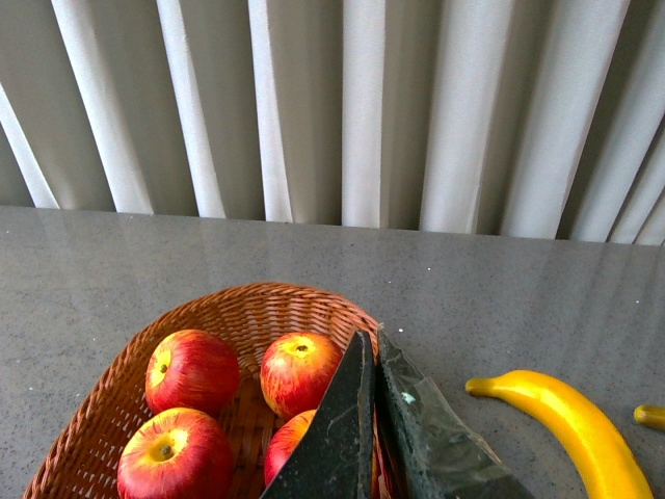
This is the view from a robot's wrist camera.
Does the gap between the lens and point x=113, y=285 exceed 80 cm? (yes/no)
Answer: no
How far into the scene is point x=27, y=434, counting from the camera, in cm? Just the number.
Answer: 35.8
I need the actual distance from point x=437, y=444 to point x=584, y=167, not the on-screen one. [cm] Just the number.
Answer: 65.6
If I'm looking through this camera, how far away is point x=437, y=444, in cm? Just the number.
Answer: 6.3
